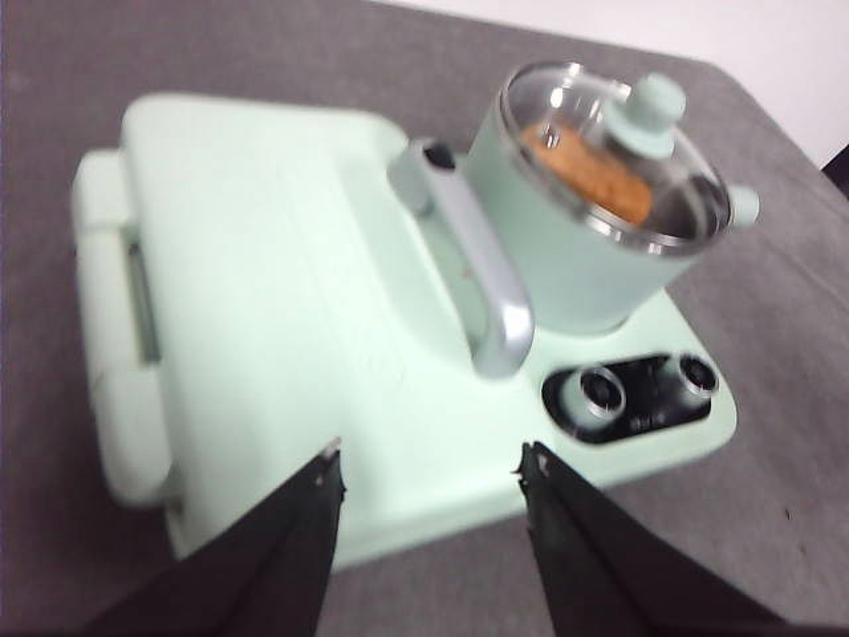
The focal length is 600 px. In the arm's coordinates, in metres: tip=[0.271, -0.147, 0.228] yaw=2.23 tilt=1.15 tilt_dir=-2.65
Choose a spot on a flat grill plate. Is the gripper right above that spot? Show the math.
Flat grill plate: pixel (252, 280)
Spot straight below the gripper: below the image
Error right in the image ≈ -0.051 m
Error up in the image ≈ 0.137 m
Image right, in the arm's axes = (cos(yaw), sin(yaw)) = (cos(2.23), sin(2.23)) = (-0.612, 0.790)
Image up, in the arm's axes = (-sin(yaw), cos(yaw)) = (-0.790, -0.612)
Move = error right · image right + error up · image up = -0.051 · (-0.612, 0.790) + 0.137 · (-0.790, -0.612) = (-0.077, -0.124) m
New position = tip + move = (0.271, -0.147) + (-0.077, -0.124) = (0.194, -0.271) m
Distance to move = √((-0.077)² + (-0.124)²) = 0.146 m
Lined up (within 0.02 m)? 0.146 ≥ 0.02, so no
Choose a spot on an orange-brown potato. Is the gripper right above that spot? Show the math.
Orange-brown potato: pixel (590, 175)
Spot straight below the gripper: below the image
Error right in the image ≈ 0.115 m
Error up in the image ≈ 0.237 m
Image right, in the arm's axes = (cos(yaw), sin(yaw)) = (cos(2.23), sin(2.23)) = (-0.612, 0.790)
Image up, in the arm's axes = (-sin(yaw), cos(yaw)) = (-0.790, -0.612)
Move = error right · image right + error up · image up = 0.115 · (-0.612, 0.790) + 0.237 · (-0.790, -0.612) = (-0.258, -0.054) m
New position = tip + move = (0.271, -0.147) + (-0.258, -0.054) = (0.013, -0.201) m
Distance to move = √((-0.258)² + (-0.054)²) = 0.264 m
Lined up (within 0.02 m)? 0.264 ≥ 0.02, so no
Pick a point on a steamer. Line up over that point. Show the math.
Steamer: pixel (571, 252)
Spot straight below the gripper: below the image
Error right in the image ≈ 0.105 m
Error up in the image ≈ 0.188 m
Image right, in the arm's axes = (cos(yaw), sin(yaw)) = (cos(2.23), sin(2.23)) = (-0.612, 0.790)
Image up, in the arm's axes = (-sin(yaw), cos(yaw)) = (-0.790, -0.612)
Move = error right · image right + error up · image up = 0.105 · (-0.612, 0.790) + 0.188 · (-0.790, -0.612) = (-0.213, -0.032) m
New position = tip + move = (0.271, -0.147) + (-0.213, -0.032) = (0.058, -0.179) m
Distance to move = √((-0.213)² + (-0.032)²) = 0.215 m
Lined up before moving (within 0.02 m)? 0.215 ≥ 0.02, so no
